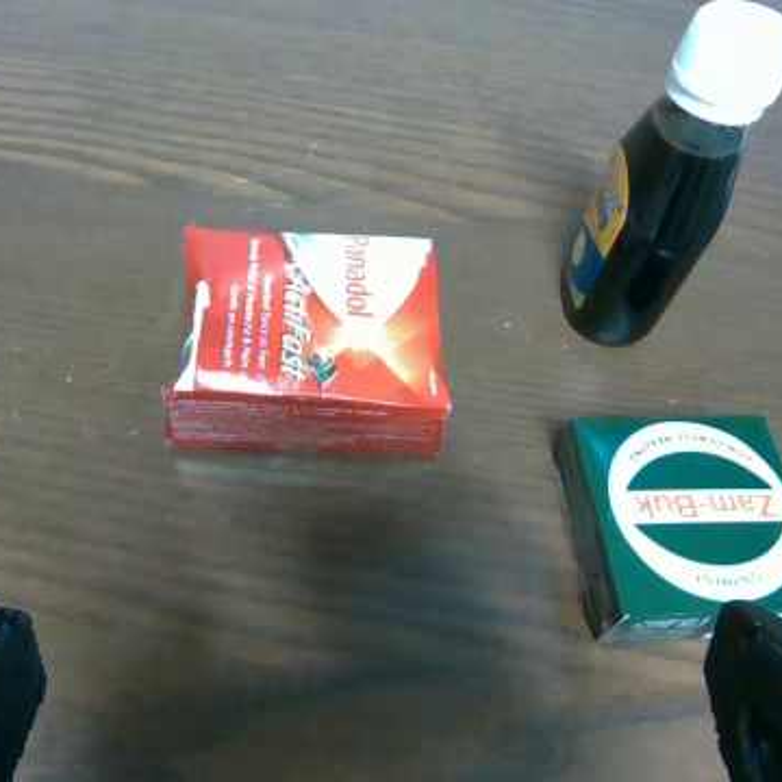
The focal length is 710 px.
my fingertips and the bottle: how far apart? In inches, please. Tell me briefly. About 7.1 in straight-line.
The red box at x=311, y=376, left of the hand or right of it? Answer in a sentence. I'm going with left.
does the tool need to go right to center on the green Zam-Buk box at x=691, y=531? Yes.
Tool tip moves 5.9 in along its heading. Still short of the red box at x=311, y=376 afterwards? No.
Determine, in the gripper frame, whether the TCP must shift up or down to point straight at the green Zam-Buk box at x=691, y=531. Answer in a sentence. The gripper should go down.
